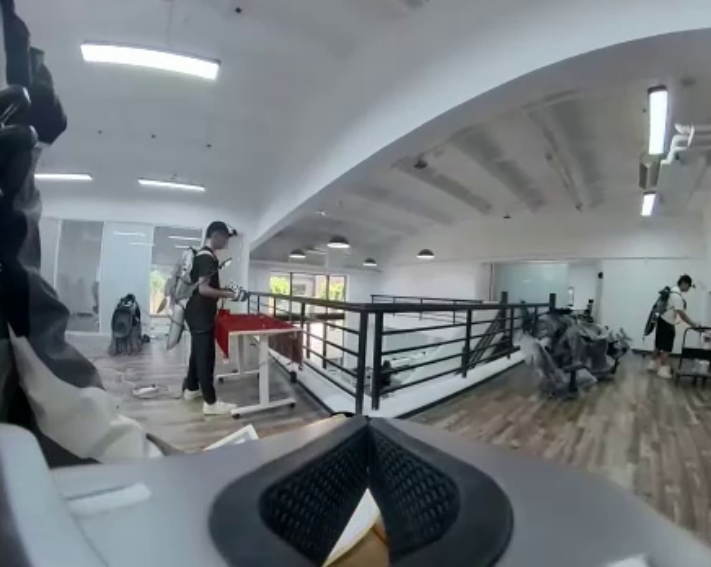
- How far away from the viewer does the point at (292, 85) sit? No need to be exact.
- 2.7 meters.
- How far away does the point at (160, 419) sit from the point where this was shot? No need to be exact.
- 1.6 meters.
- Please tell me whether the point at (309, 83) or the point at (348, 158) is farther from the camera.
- The point at (309, 83).
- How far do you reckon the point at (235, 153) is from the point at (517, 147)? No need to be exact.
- 5.0 meters.
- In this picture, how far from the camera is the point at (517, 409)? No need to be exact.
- 2.0 meters.
